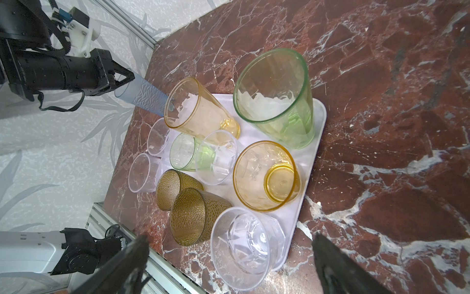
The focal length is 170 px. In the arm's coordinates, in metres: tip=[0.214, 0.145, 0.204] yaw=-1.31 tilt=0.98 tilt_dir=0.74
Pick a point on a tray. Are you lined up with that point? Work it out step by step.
Tray: at (286, 214)
Going straight down, the gripper lands at: (304, 227)
Error right in the image ~ -0.024 m
Error up in the image ~ 0.016 m
Image right, in the arm's axes = (cos(yaw), sin(yaw)) = (cos(-1.31), sin(-1.31)) = (0.258, -0.966)
Image up, in the arm's axes = (-sin(yaw), cos(yaw)) = (0.966, 0.258)
Move = error right * image right + error up * image up = -0.024 * (0.258, -0.966) + 0.016 * (0.966, 0.258) = (0.009, 0.027) m
New position = tip + move = (0.214, 0.145) + (0.009, 0.027) = (0.223, 0.172) m
Distance to move = sqrt(0.009**2 + 0.027**2) = 0.028 m
Lined up (within 0.02 m)? 0.028 >= 0.02, so no
